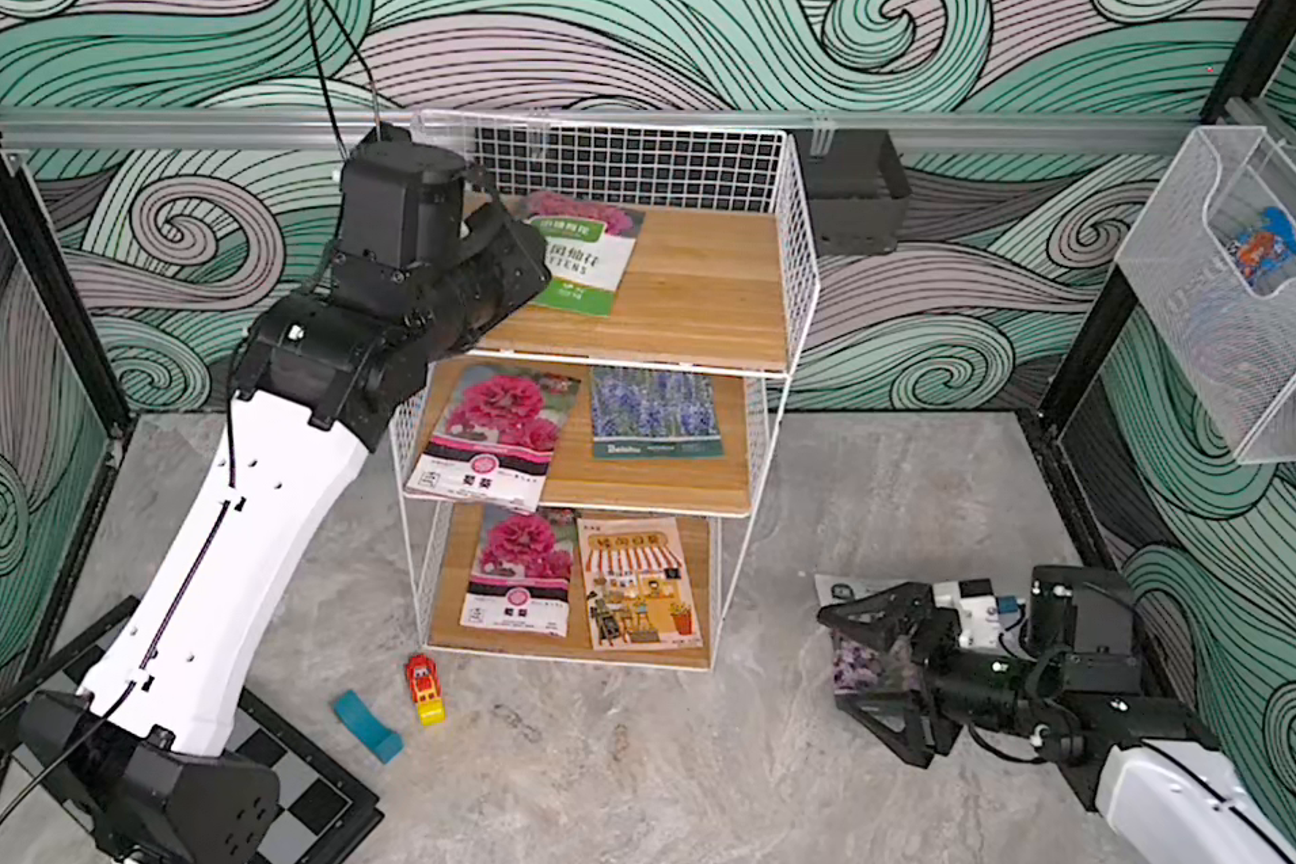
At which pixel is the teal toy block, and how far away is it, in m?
(346, 704), 0.977 m
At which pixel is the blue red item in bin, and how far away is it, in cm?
(1273, 242), 84.1 cm
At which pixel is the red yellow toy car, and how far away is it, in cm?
(422, 673), 97.8 cm
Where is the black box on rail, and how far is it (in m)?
(858, 190), 0.975 m
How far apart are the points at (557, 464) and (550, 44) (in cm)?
39.2
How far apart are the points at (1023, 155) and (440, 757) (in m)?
0.85
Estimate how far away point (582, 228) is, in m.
0.79
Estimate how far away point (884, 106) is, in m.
0.98
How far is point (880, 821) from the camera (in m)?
0.91
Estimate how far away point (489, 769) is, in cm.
93.8
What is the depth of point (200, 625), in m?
0.48
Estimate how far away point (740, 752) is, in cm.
94.9
